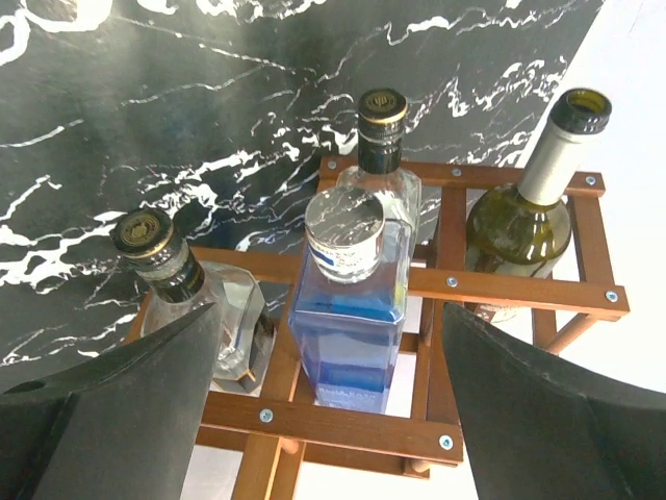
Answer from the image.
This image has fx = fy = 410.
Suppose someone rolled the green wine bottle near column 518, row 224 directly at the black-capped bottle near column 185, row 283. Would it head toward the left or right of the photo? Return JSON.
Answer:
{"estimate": "left"}
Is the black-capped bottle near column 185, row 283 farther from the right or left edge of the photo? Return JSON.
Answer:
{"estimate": "right"}
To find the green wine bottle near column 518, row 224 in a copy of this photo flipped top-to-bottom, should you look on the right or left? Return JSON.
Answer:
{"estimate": "right"}
